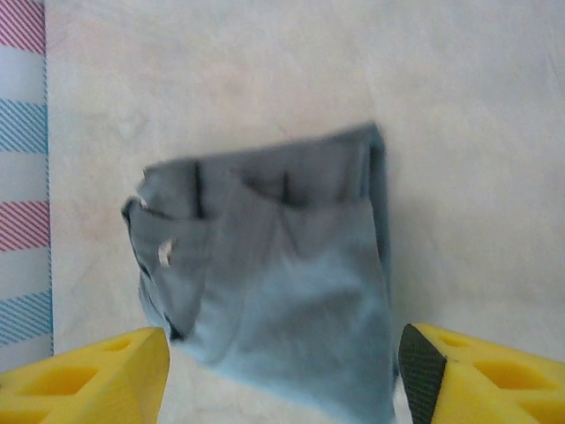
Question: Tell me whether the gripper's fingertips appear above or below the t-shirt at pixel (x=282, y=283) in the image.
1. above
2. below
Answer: 2

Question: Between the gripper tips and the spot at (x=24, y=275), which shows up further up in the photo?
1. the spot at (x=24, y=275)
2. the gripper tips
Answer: 1

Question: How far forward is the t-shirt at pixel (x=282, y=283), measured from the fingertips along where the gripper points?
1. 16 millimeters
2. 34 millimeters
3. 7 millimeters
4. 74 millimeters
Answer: 4

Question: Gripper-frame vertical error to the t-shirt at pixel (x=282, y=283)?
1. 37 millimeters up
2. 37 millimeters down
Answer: 2

